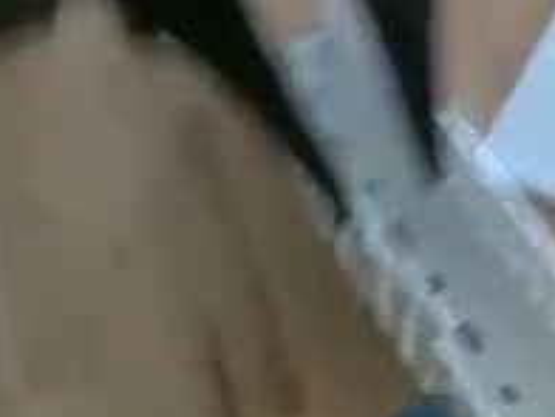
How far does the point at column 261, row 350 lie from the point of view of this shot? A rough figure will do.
around 12in
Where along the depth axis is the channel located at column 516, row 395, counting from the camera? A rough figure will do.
around 11in
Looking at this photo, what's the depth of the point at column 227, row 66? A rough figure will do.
around 9in
